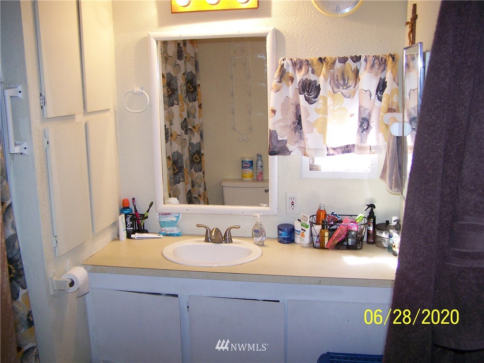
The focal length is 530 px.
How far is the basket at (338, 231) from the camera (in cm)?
270.6
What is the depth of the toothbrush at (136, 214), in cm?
295.8
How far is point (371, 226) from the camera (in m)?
2.72
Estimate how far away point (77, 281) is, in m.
2.31
